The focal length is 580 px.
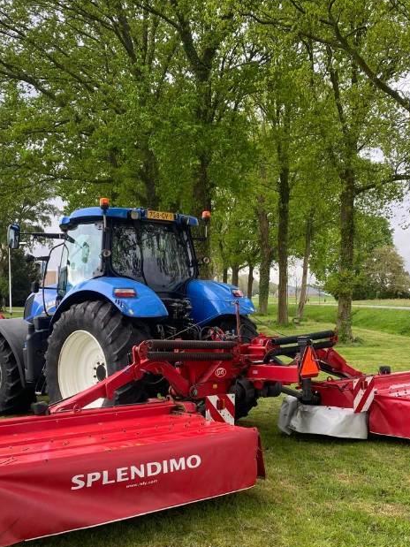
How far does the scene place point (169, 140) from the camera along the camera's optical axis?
13.6 metres

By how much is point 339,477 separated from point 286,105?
16.4 meters

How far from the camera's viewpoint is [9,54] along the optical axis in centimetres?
1556

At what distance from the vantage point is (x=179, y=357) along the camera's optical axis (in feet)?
15.1

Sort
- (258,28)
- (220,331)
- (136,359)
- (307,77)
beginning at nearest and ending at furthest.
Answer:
1. (136,359)
2. (220,331)
3. (258,28)
4. (307,77)

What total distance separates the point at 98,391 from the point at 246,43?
12.5 meters

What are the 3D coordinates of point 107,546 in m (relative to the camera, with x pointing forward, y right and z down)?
(3.17, -0.56, 1.55)

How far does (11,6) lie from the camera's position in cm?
1499

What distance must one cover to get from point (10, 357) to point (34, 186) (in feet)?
35.3

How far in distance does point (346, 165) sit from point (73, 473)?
14.0 m

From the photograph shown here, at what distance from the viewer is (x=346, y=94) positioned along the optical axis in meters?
13.6

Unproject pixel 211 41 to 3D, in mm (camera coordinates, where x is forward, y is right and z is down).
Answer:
(14474, 139, -5450)

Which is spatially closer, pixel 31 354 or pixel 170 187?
pixel 31 354

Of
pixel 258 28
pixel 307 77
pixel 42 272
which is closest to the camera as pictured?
pixel 42 272

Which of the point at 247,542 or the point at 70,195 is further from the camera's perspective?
the point at 70,195

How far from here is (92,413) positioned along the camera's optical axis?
13.7ft

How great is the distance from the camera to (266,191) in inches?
941

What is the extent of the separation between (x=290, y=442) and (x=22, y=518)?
345 cm

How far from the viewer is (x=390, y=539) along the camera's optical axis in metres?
3.33

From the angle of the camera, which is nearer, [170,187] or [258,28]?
[258,28]

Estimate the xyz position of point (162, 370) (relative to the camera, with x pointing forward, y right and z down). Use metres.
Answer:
(4.62, -0.34, 0.78)

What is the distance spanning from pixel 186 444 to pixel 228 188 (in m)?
13.5

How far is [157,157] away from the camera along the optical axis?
1421 centimetres
